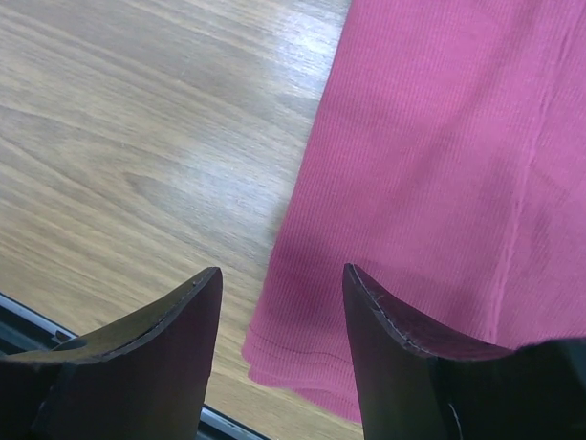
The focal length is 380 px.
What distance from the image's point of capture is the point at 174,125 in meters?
0.190

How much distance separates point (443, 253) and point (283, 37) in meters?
0.122

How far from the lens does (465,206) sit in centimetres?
16.9

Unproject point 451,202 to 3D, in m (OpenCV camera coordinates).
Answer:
(0.072, -0.008, 0.170)

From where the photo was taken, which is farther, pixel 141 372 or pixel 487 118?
pixel 487 118

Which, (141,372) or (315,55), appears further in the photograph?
(315,55)

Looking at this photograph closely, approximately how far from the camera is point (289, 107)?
0.176 metres

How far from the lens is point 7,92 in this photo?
0.672ft

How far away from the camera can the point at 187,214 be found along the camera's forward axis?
199 mm

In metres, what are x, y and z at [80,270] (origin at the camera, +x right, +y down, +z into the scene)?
(-0.126, 0.030, 0.222)

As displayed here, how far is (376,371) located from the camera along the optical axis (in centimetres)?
8.9

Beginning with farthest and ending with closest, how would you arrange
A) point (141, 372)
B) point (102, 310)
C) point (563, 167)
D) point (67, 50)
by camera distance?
point (102, 310), point (67, 50), point (563, 167), point (141, 372)

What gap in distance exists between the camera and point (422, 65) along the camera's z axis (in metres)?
0.160

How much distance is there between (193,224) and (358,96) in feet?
0.342

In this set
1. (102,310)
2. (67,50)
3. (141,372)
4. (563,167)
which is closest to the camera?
(141,372)

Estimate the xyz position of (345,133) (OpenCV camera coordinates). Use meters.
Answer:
(0.024, -0.039, 0.173)

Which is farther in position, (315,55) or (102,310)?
(102,310)

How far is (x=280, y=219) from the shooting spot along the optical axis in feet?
0.621

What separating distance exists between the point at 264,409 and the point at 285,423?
14 mm

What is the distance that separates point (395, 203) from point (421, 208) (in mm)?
12

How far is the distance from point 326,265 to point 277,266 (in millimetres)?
24

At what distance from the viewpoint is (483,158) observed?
0.163 metres

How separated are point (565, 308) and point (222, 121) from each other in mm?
182
